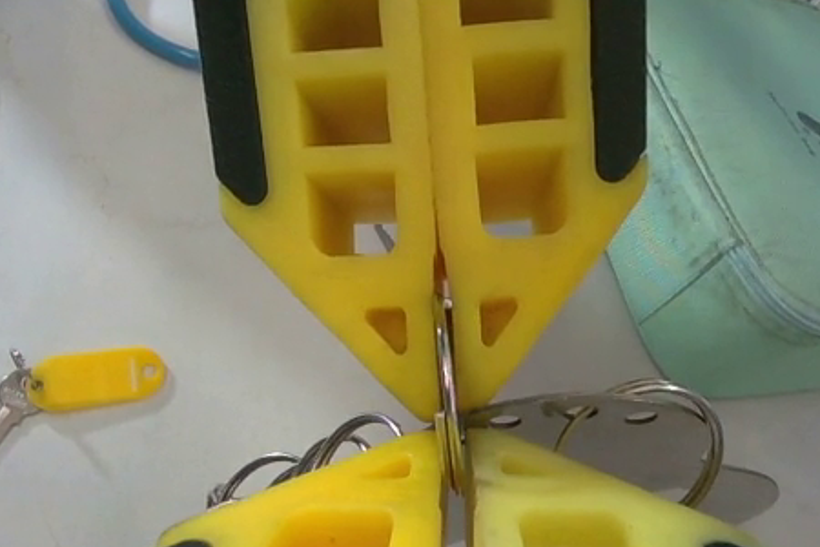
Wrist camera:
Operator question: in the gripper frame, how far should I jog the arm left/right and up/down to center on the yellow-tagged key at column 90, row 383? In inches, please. Left by 5.5 in, then down by 4.4 in.
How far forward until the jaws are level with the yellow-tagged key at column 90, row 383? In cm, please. 14.4 cm.
